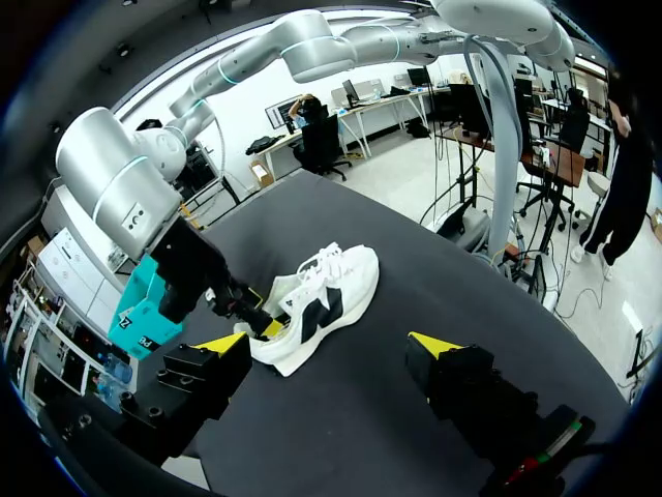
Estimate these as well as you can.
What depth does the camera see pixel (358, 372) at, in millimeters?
300 millimeters.

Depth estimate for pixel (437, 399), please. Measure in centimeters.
6.7 centimeters.

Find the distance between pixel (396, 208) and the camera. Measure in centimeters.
184.3 centimeters.

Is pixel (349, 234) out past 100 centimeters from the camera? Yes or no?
No.

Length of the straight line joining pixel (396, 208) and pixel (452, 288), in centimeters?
161.8 centimeters.

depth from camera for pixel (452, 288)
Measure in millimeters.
339 millimeters.

